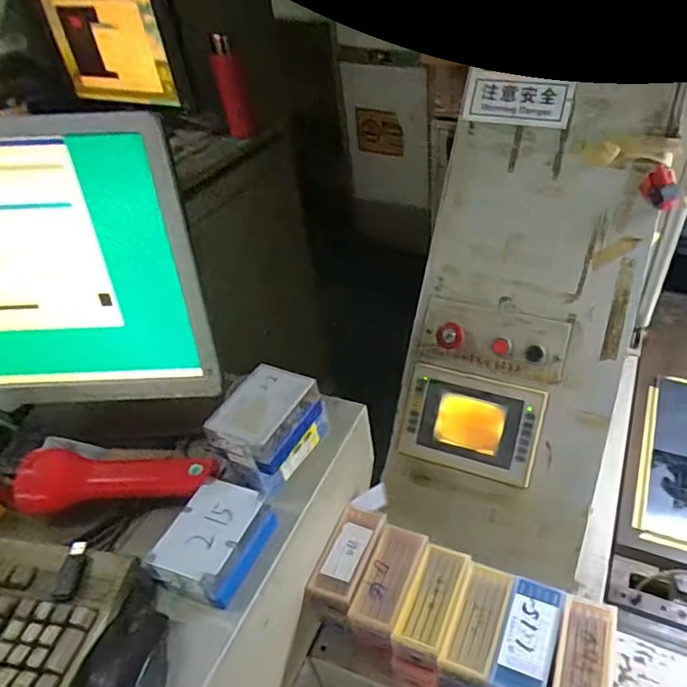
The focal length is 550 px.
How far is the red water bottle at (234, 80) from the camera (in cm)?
129.9
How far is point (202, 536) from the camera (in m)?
0.549
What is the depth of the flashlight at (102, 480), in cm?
62.6
